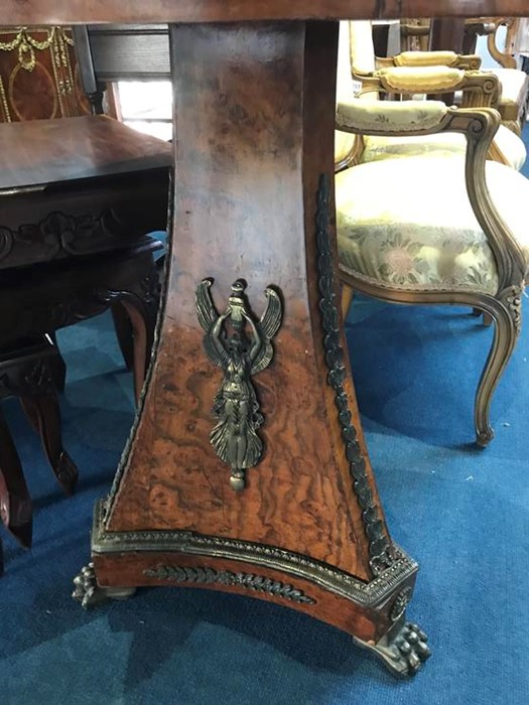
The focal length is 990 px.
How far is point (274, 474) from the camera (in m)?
1.26
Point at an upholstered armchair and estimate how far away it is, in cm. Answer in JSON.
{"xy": [435, 224], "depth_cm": 157.3}
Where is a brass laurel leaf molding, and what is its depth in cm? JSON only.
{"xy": [337, 383], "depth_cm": 120.1}
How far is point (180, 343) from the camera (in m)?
1.22
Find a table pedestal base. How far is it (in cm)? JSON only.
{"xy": [257, 360], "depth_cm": 118.7}
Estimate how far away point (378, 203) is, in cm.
164.2
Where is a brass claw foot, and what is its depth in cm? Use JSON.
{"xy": [402, 649], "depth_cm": 131.6}
